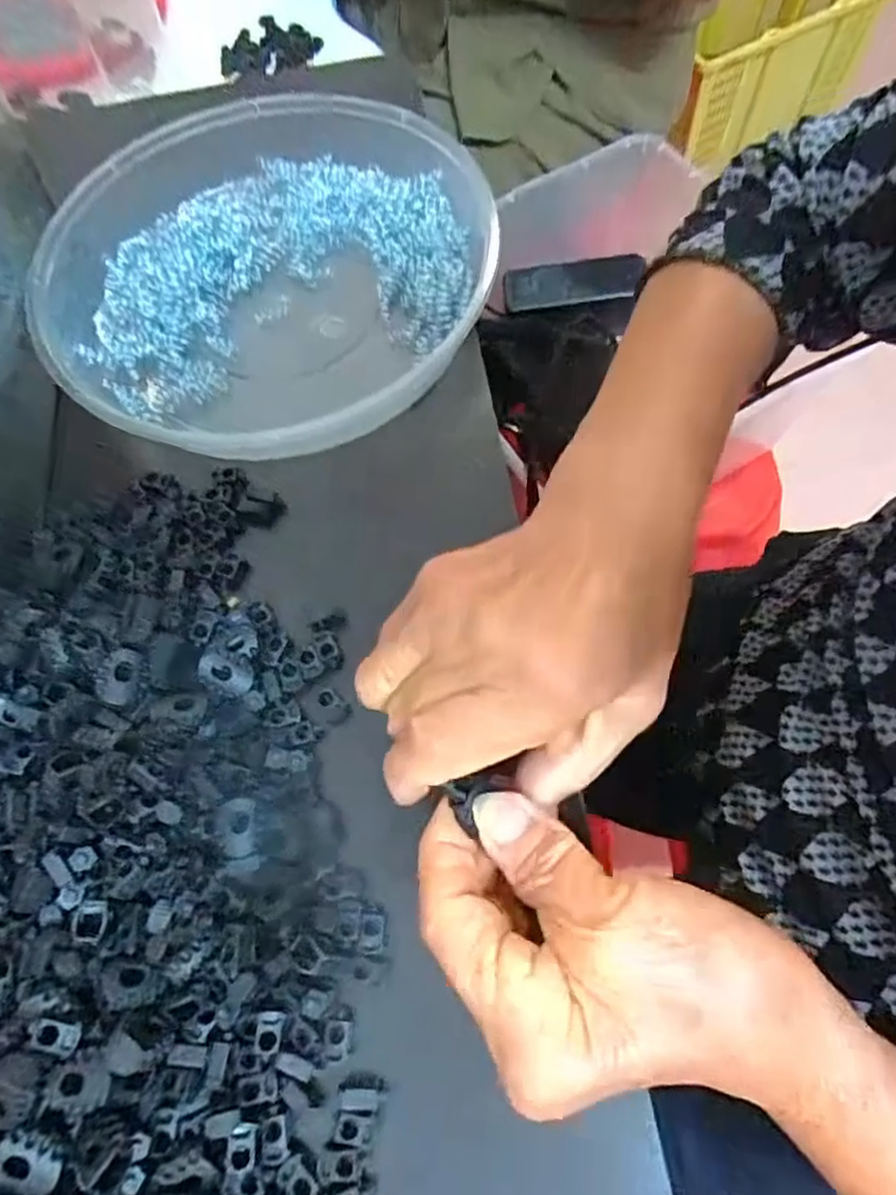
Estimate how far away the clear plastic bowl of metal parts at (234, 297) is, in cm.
36.0
